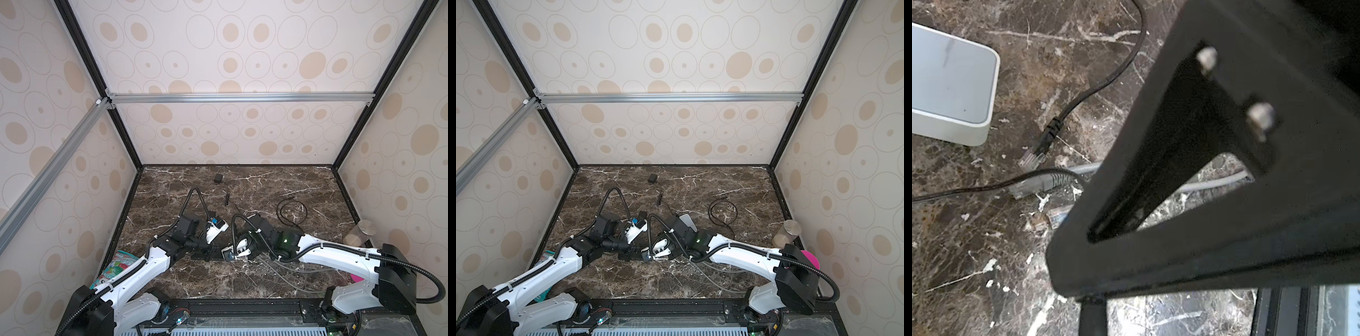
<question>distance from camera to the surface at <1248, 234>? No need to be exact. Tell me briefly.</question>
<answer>7 centimeters from the camera.</answer>
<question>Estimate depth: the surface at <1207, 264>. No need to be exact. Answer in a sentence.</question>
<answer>The camera is 8 centimeters from the surface at <1207, 264>.</answer>
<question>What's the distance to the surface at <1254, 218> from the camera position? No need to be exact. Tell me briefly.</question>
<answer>Roughly 7 centimeters from the viewpoint.</answer>
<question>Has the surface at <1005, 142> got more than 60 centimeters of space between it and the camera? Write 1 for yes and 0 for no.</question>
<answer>0</answer>
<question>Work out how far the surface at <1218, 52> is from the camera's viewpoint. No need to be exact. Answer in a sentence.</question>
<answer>The depth is 9 centimeters.</answer>
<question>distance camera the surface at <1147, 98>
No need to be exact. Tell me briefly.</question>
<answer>Roughly 10 centimeters.</answer>
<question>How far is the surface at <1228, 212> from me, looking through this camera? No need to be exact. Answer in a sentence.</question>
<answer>It's about 8 centimeters away.</answer>
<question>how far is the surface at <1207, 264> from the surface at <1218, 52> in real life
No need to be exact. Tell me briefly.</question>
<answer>roughly 4 centimeters</answer>
